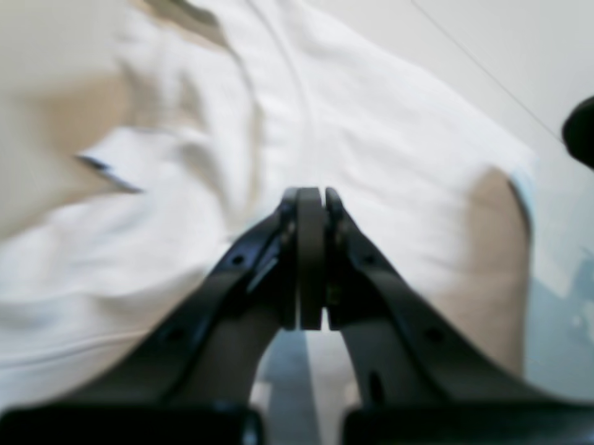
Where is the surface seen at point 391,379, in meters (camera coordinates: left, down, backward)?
(-0.019, 0.032, -0.067)

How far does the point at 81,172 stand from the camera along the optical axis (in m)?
0.185

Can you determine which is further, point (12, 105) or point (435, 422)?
point (12, 105)

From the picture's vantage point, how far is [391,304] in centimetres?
6.9

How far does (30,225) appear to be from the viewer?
0.556 ft

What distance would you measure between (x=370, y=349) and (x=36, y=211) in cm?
18.0

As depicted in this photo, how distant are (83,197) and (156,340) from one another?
15.0 centimetres

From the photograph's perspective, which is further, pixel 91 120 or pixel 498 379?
pixel 91 120

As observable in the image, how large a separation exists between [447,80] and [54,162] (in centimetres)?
27.4

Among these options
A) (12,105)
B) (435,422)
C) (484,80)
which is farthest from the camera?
(484,80)

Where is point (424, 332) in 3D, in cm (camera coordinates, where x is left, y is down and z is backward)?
(-2.4, 2.1, -6.2)

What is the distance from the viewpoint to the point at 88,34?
0.745ft

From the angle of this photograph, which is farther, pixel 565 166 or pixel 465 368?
pixel 565 166

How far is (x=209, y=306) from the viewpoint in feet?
0.232

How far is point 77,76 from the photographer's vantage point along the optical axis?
212 mm

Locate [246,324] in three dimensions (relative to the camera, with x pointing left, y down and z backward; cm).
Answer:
(1.2, 2.5, -8.2)

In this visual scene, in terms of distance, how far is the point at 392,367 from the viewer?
0.066 meters

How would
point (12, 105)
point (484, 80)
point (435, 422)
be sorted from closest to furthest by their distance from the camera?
1. point (435, 422)
2. point (12, 105)
3. point (484, 80)

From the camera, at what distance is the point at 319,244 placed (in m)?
0.099

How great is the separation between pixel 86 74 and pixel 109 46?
27 mm

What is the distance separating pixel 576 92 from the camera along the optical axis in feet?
0.934

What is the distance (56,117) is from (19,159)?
0.032 metres

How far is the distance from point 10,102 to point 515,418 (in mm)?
264
